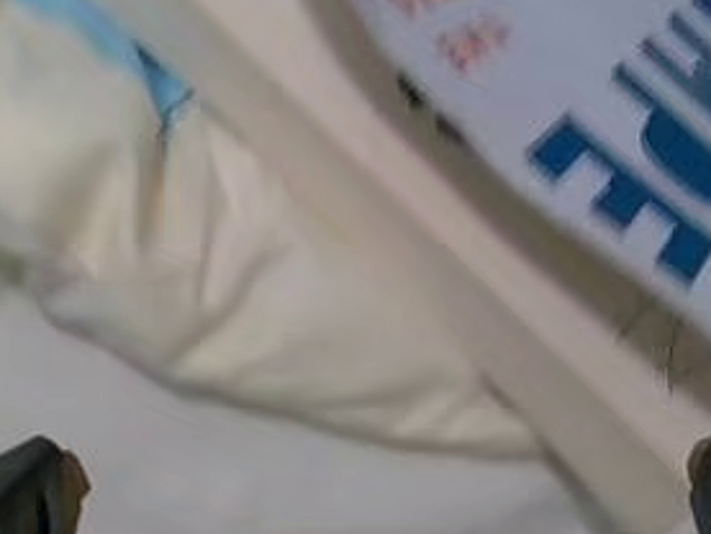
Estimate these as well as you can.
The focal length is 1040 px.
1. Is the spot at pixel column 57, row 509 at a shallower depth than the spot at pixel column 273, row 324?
yes
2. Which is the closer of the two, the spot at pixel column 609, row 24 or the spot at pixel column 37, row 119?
the spot at pixel column 37, row 119
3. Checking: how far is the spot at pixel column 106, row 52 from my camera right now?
23.0 centimeters
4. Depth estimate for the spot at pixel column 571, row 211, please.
23.7 centimeters
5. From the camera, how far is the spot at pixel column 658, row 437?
24.9 centimeters
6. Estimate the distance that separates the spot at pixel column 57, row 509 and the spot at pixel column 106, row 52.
14.9 centimeters
